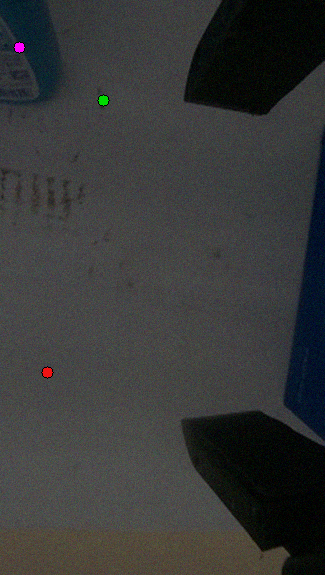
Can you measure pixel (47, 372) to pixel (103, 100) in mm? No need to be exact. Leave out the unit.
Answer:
212
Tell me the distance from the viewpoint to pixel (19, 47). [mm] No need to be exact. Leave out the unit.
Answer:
199
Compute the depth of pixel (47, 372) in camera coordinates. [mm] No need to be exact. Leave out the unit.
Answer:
282
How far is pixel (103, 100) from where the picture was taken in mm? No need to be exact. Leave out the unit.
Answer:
276
